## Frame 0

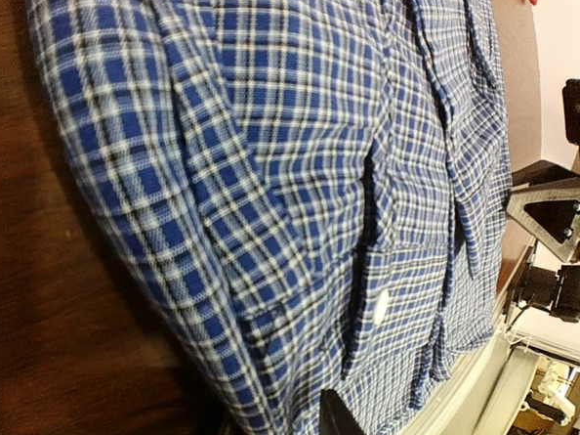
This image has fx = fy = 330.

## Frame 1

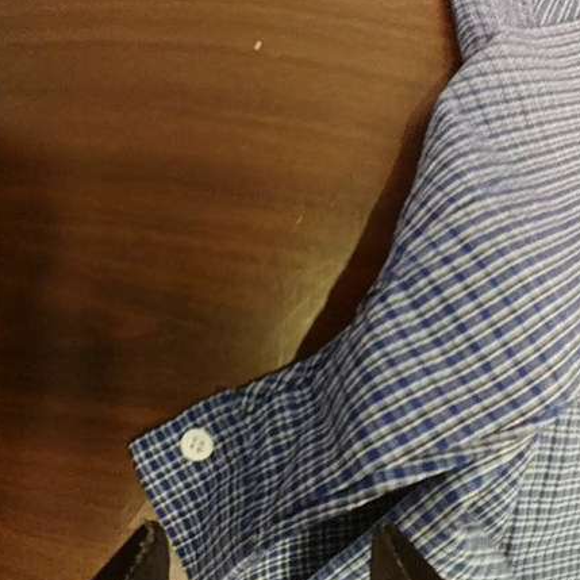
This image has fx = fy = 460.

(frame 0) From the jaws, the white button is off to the right as seen in the photo.
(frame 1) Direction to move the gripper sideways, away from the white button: right.
